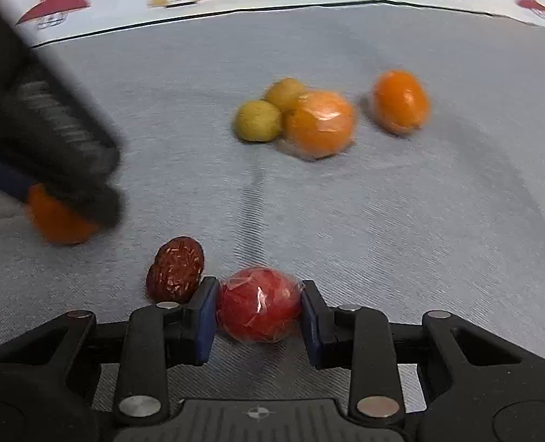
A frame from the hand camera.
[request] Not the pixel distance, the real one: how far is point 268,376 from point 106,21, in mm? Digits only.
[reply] 343
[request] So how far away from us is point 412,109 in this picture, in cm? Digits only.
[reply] 23.0
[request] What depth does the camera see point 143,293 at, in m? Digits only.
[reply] 0.168
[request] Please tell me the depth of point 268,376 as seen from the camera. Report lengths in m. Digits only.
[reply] 0.146
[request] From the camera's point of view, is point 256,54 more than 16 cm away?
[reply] Yes.
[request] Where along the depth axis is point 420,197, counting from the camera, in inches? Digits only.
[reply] 8.1
